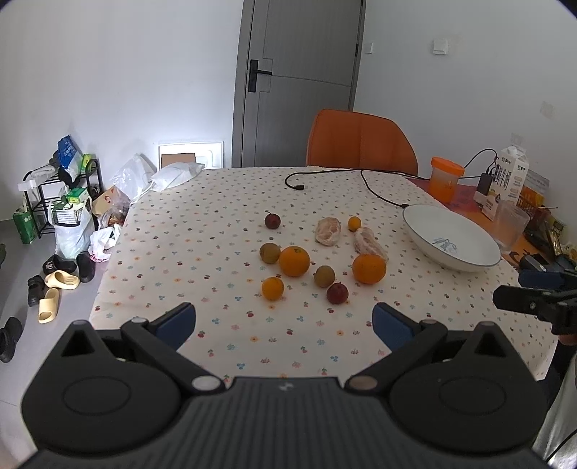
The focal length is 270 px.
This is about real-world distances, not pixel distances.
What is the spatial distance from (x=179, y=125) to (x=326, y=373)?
5.958 ft

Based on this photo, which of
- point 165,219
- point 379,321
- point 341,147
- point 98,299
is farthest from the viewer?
point 341,147

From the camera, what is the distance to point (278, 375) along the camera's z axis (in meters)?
0.218

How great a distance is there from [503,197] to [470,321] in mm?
489

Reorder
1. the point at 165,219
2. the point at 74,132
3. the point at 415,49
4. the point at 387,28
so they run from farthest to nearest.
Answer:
the point at 74,132
the point at 387,28
the point at 415,49
the point at 165,219

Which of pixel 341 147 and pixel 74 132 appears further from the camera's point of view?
pixel 74 132

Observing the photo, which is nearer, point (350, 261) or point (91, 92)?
point (350, 261)

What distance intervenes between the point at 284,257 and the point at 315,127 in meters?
0.681

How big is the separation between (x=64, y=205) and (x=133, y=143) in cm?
64.5

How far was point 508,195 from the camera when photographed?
1.761 feet

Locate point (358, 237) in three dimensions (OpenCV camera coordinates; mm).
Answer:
(110, -4, 400)

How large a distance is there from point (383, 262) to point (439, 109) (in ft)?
3.904

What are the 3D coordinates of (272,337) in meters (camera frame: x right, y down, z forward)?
(-0.013, 0.095, 0.254)

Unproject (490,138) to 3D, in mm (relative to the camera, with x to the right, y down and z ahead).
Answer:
(855, -428, 816)

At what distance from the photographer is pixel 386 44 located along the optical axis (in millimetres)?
1303

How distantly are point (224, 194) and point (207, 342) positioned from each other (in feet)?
1.141

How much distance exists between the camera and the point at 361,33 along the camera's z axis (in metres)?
1.491

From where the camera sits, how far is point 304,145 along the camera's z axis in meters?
1.917

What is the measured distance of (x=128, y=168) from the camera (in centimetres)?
144.4

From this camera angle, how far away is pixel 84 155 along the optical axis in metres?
1.406

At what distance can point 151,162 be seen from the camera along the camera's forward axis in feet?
5.481

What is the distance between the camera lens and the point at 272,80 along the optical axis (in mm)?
1587

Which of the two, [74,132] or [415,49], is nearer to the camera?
[415,49]
